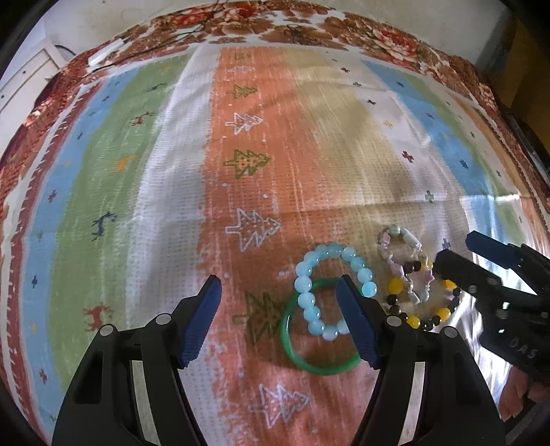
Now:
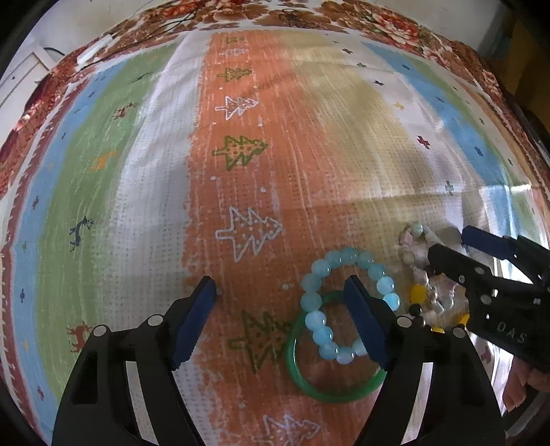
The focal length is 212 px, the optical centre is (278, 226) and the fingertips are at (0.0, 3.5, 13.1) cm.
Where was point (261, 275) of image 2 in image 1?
[261, 263]
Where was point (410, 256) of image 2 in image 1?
[387, 253]
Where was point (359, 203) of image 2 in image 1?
[344, 209]
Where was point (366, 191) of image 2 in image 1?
[351, 199]
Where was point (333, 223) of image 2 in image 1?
[322, 223]
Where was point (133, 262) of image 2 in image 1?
[154, 250]
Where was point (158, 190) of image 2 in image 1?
[176, 192]
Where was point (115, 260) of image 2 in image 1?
[137, 248]
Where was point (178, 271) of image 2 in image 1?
[193, 258]
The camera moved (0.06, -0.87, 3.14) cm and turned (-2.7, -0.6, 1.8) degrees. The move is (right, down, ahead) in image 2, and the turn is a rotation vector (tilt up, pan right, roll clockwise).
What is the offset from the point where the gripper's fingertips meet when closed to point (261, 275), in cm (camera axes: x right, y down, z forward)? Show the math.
Same point in image 1: (261, 263)
Lens distortion: small
Without the rotation = (261, 263) rotated by (2.7, 0.6, -1.8) degrees = (264, 253)
Shift in y = 253 - 275 = -22 px
Pixels from centre = 253 - 226 = 27 px
Depth = (focal length * move down - pixels from centre * move ahead) / shift = (212 * (-0.87) - 27 * 3.14) / (-22) = (-184.44 - 84.78) / (-22) = -269.22 / (-22) = 12.2 cm
Right of the camera = (x - centre x) * depth / focal length = (261 - 278) * 12.2 / 212 = -1.0 cm
Down from the camera = (y - centre y) * depth / focal length = (275 - 226) * 12.2 / 212 = 2.8 cm
Offset = (right, down, depth) - fingertips = (-1.0, 2.8, 12.2) - (0.0, 3.5, 13.1) = (-1.0, -0.7, -0.9) cm
Between the fingers? yes
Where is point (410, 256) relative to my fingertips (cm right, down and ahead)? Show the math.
Same point in image 1: (387, 253)
Lens distortion: too large to triangulate
Depth by eye ≈ 12.7 cm
Right of the camera ≈ 9.2 cm
Down from the camera ≈ 2.1 cm
Offset = (right, down, depth) - fingertips = (9.2, 2.1, 12.7) - (0.0, 3.5, 13.1) = (9.2, -1.4, -0.4) cm
Between the fingers? no
